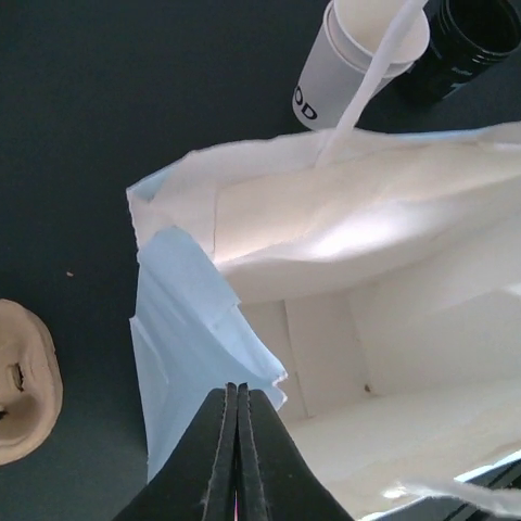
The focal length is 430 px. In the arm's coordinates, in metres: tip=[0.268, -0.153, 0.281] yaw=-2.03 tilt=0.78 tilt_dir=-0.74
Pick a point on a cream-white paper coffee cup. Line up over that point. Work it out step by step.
Cream-white paper coffee cup: at (355, 24)
Where the gripper would land: (153, 397)
Error right in the picture: about 0.141 m
Error up in the picture: about 0.299 m
Picture right, in the arm's axes = (cos(yaw), sin(yaw)) = (cos(-2.03), sin(-2.03)) = (-0.443, -0.896)
Picture up, in the arm's axes = (-sin(yaw), cos(yaw)) = (0.896, -0.443)
Move = error right * picture right + error up * picture up = 0.141 * (-0.443, -0.896) + 0.299 * (0.896, -0.443) = (0.205, -0.259) m
Goal = tip + move = (0.268, -0.153) + (0.205, -0.259) = (0.473, -0.412) m
Length of the move = sqrt(0.205^2 + (-0.259)^2) = 0.330 m
Lined up already (within 0.02 m)? 0.330 >= 0.02, so no
